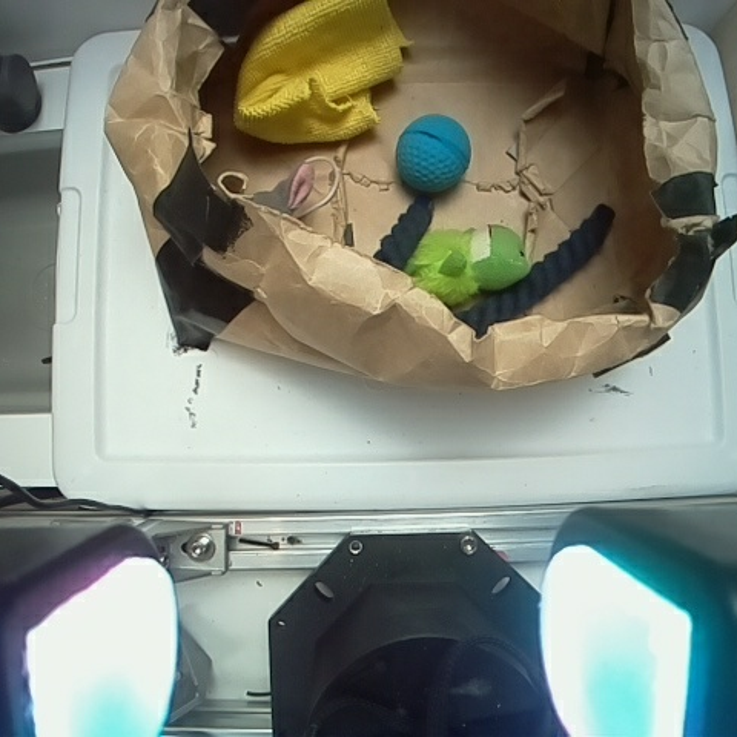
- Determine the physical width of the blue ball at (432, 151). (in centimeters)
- Looks like 4.0 centimeters.
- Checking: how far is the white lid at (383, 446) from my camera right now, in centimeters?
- About 28.5 centimeters from the camera.
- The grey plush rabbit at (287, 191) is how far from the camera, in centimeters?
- The camera is 28.5 centimeters from the grey plush rabbit at (287, 191).
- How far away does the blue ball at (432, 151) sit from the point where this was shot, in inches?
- About 10.4 inches from the camera.
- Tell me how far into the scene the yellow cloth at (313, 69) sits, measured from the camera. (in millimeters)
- The camera is 279 millimeters from the yellow cloth at (313, 69).
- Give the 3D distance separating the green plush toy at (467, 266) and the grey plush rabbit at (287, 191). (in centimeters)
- approx 10.9 centimeters
